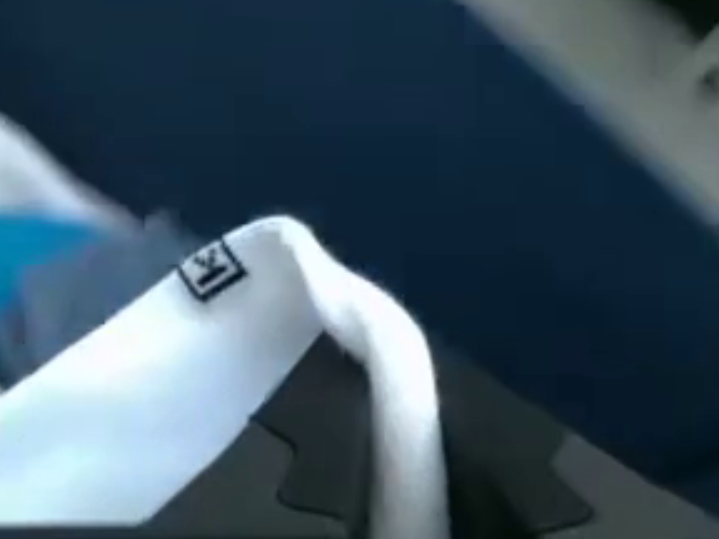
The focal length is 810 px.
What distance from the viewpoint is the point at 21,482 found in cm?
11.6

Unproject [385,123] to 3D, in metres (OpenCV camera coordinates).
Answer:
(0.007, -0.039, 0.213)

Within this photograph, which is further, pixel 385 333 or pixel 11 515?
pixel 11 515

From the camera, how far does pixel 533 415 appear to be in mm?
79

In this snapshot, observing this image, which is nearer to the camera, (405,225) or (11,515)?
(11,515)

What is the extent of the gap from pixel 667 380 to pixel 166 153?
0.157 m

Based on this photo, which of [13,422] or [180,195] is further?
[180,195]

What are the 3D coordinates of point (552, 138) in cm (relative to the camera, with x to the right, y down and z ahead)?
(4.6, -3.2, 19.5)

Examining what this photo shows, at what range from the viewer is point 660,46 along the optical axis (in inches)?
81.05

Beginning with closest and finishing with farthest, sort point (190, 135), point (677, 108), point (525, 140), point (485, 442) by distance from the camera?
point (485, 442) → point (525, 140) → point (190, 135) → point (677, 108)

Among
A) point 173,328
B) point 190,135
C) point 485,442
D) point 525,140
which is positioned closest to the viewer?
point 485,442

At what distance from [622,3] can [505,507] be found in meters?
2.259

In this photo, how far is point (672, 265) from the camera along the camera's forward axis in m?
0.195

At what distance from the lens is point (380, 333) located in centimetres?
9.2

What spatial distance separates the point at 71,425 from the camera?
0.373 ft

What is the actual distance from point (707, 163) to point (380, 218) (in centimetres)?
184.2

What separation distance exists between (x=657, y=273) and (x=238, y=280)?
4.93 inches

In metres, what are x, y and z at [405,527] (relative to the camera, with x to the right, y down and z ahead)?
(0.004, 0.025, 0.082)

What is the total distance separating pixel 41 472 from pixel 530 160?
0.439 feet

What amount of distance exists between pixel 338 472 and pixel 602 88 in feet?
6.378

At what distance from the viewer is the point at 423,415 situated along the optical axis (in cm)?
8.4

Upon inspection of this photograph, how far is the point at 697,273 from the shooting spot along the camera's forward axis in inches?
7.56

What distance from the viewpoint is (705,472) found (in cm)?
21.3
